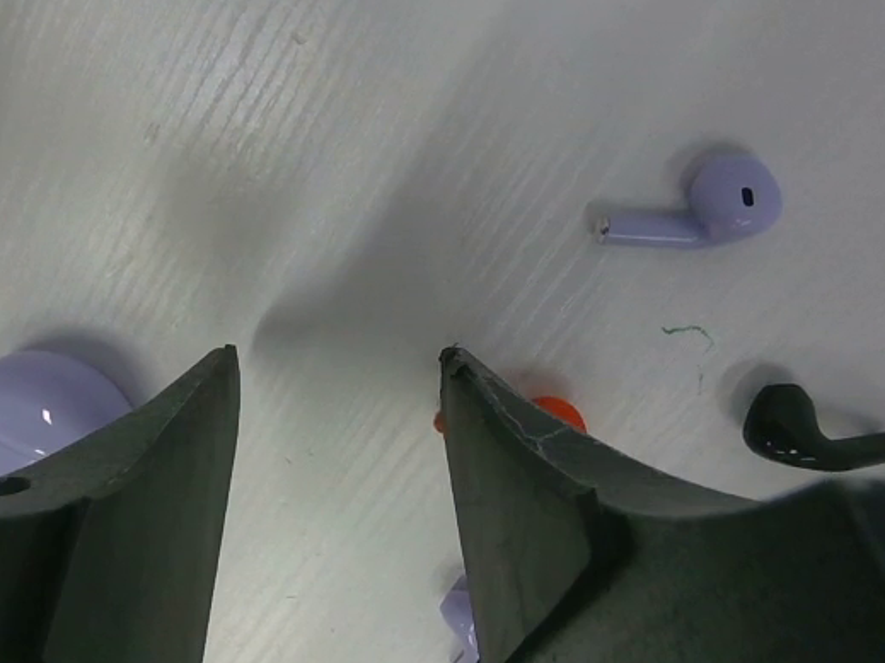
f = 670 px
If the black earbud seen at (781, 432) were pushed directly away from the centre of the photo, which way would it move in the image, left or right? right
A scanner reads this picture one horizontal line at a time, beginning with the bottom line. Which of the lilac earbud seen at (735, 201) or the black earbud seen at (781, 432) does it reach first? the black earbud
